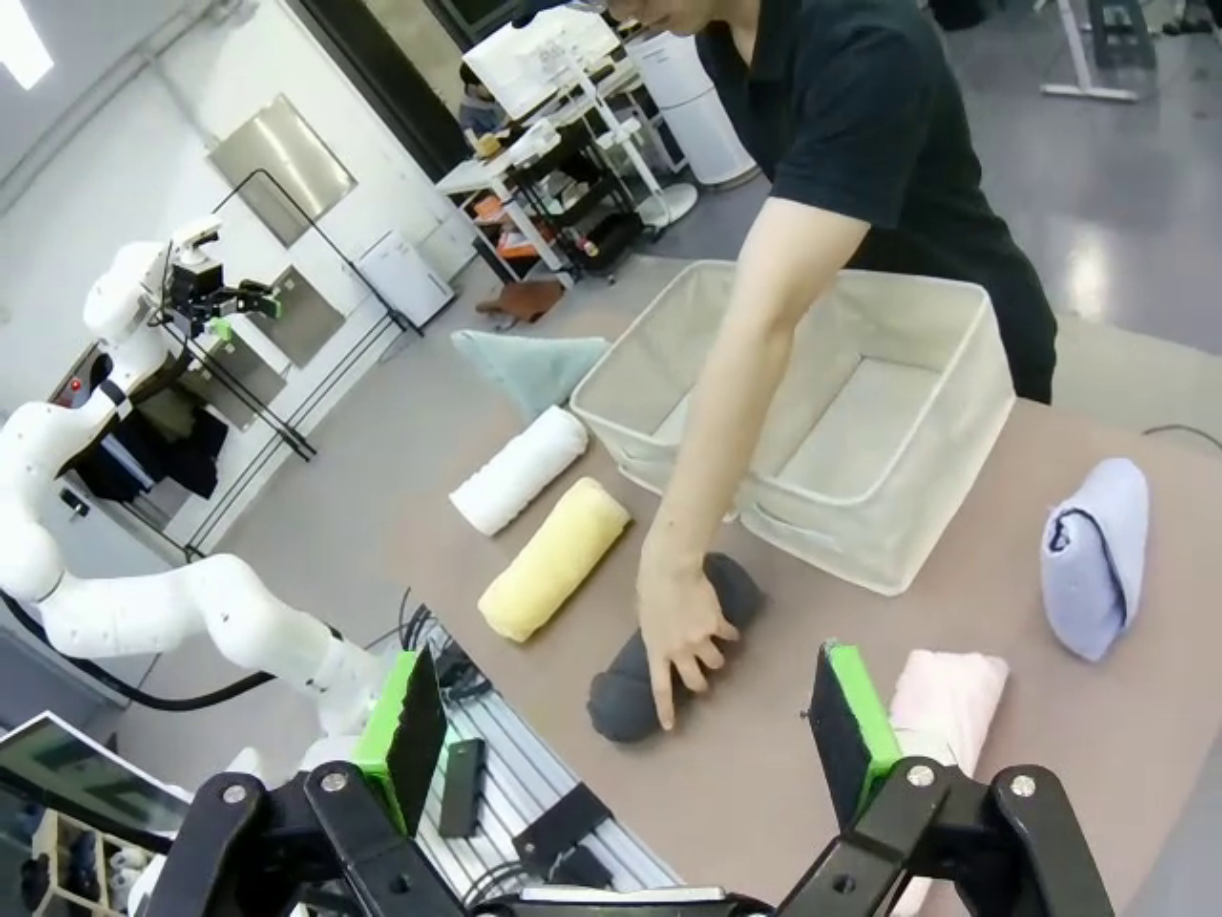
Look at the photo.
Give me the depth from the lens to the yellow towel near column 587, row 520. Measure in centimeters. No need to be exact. About 83 cm.
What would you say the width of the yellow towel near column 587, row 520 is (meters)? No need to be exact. About 0.08 m.
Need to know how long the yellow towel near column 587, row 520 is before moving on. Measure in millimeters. About 213 mm.
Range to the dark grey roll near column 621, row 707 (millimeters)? About 629 mm.
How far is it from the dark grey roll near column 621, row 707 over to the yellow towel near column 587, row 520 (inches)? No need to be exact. About 10 in.
